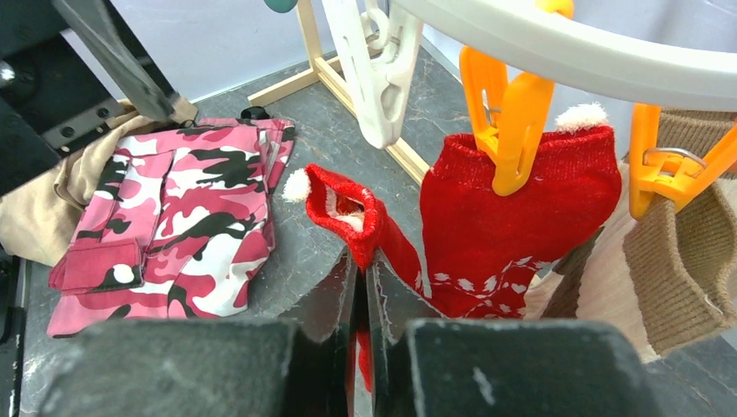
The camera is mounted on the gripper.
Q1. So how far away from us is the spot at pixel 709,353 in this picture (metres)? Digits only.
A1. 0.374

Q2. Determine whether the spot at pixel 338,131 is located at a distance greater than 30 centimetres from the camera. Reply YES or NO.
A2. YES

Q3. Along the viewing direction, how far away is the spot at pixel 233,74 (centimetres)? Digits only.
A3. 72.6

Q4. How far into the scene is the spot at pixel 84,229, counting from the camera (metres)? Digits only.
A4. 0.486

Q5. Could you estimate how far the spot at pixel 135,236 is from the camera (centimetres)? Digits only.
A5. 47.8

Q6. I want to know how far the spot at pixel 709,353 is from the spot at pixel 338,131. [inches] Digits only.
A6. 20.7

